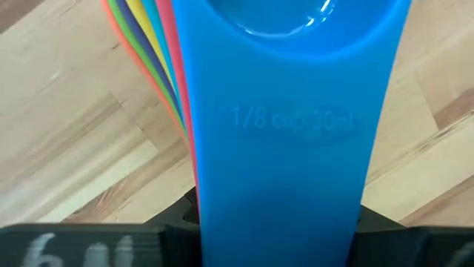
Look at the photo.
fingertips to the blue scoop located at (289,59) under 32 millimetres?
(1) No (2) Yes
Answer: 1
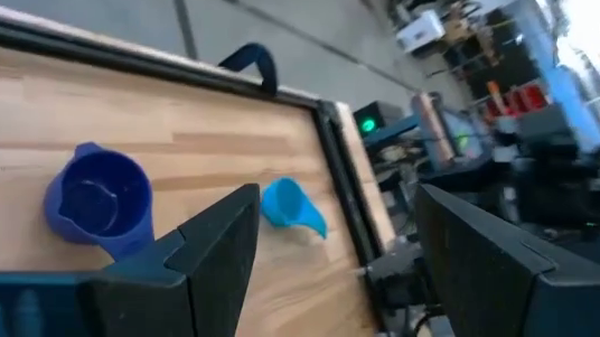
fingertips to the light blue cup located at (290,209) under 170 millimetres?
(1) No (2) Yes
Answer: 1
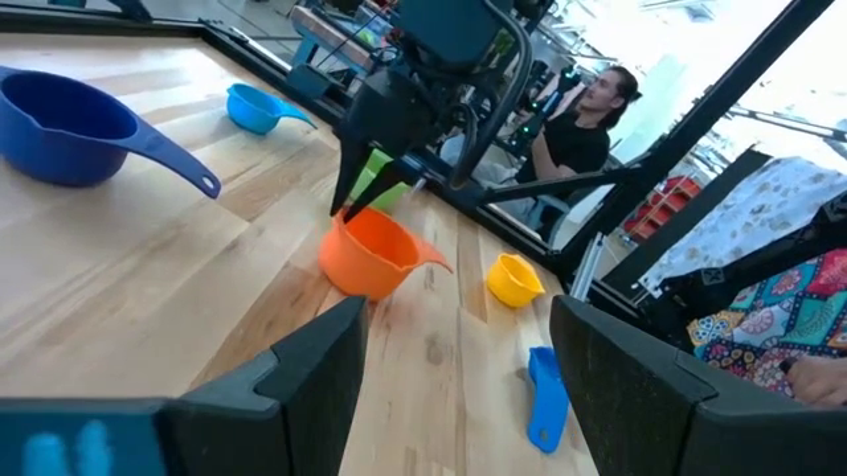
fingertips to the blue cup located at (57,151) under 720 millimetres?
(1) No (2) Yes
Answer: 2
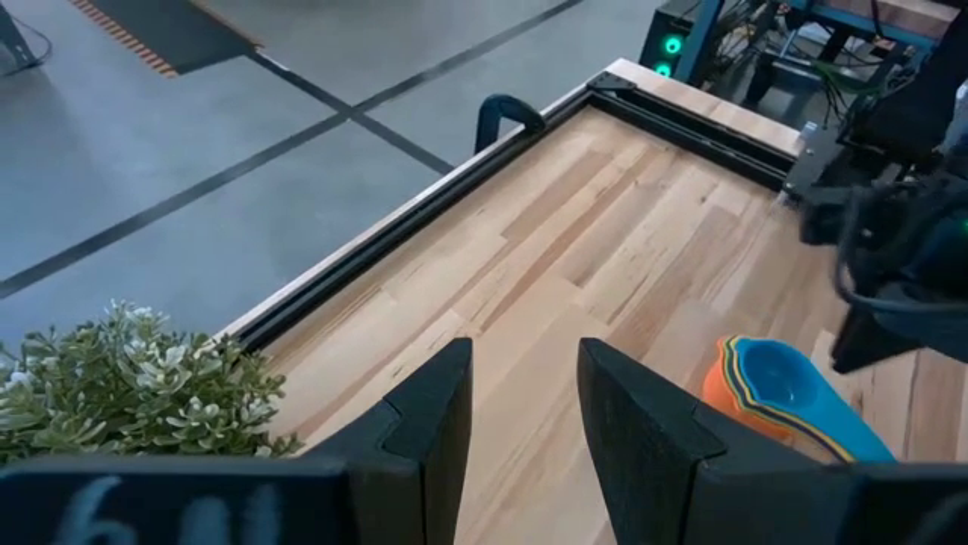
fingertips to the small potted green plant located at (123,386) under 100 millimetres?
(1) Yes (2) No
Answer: 2
